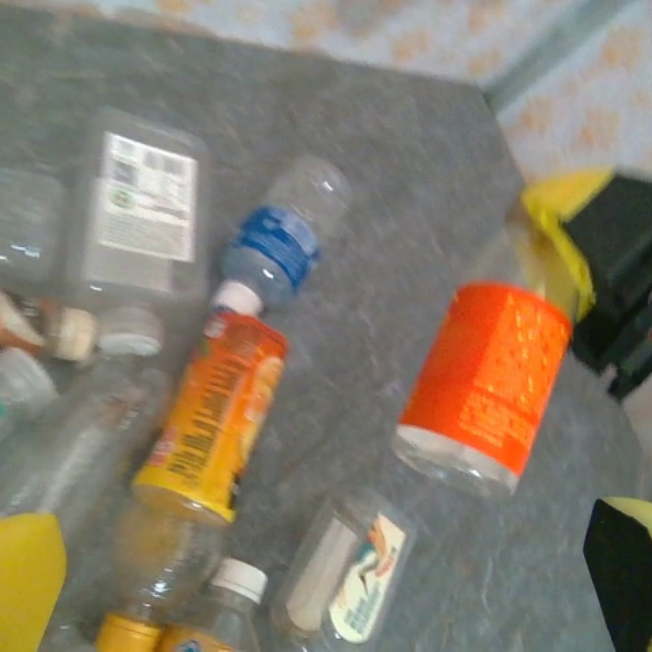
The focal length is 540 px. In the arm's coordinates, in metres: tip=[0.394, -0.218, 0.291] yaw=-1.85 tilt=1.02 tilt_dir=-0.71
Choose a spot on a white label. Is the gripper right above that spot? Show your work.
White label: at (148, 182)
Spot straight below the gripper: (63, 559)
Gap right in the image ~ 0.005 m
Gap up in the image ~ 0.233 m
Image right, in the arm's axes = (cos(yaw), sin(yaw)) = (cos(-1.85), sin(-1.85)) = (-0.276, -0.961)
Image up, in the arm's axes = (-sin(yaw), cos(yaw)) = (0.961, -0.276)
Move = gap right * image right + gap up * image up = 0.005 * (-0.276, -0.961) + 0.233 * (0.961, -0.276) = (0.223, -0.069) m
Target = tip + move = (0.394, -0.218) + (0.223, -0.069) = (0.617, -0.287) m
Length of the move = sqrt(0.223**2 + (-0.069)**2) = 0.233 m
Lined up (within 0.02 m)? 0.233 >= 0.02, so no
